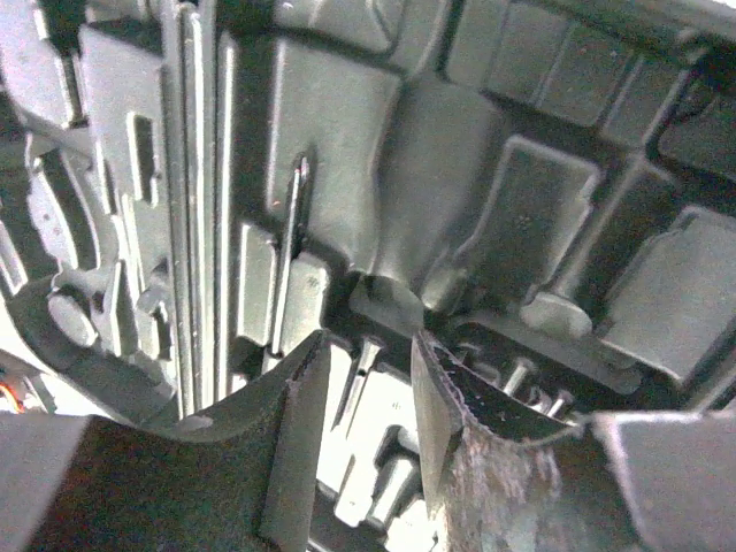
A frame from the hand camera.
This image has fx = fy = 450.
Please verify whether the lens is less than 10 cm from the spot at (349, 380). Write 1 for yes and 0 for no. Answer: 0
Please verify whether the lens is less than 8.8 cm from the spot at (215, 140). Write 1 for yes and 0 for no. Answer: 0
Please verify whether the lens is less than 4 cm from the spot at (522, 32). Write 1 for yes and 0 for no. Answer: 0
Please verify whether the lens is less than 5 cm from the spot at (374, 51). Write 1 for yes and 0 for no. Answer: 0
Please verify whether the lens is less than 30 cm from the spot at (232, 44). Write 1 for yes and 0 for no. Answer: 1
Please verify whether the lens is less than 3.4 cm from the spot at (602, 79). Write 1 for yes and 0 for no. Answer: 0
